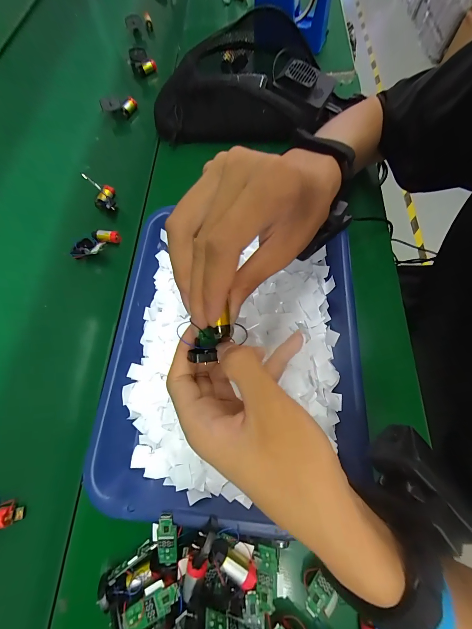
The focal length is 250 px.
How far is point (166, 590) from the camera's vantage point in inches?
7.73

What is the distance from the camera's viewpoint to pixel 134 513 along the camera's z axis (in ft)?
0.697

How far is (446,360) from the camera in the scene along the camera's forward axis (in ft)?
0.847

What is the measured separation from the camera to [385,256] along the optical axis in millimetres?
331

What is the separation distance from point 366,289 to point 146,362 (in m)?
0.296

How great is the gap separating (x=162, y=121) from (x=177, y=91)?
0.048 metres

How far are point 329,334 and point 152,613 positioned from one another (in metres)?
0.271

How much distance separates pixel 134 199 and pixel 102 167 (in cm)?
11.9

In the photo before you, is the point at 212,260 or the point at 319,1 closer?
the point at 212,260

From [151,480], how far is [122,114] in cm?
57.9

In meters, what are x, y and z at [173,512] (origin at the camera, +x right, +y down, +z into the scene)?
(-0.052, 0.166, 0.212)

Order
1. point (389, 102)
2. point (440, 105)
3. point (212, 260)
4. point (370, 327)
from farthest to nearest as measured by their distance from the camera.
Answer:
point (370, 327)
point (389, 102)
point (440, 105)
point (212, 260)

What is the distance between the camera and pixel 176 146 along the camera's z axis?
418 millimetres

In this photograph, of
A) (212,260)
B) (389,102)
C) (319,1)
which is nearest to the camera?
(212,260)

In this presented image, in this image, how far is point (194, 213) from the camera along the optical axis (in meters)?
0.145

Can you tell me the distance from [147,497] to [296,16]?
77.0 cm

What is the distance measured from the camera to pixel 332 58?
56.6 cm

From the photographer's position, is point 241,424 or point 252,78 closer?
point 241,424

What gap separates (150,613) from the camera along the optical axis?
189 millimetres

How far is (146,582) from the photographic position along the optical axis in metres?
0.210

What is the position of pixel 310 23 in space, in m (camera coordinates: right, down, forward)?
(0.135, -0.528, 0.459)

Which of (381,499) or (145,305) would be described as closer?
(381,499)

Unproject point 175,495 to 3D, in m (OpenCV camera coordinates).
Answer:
(-0.054, 0.162, 0.225)
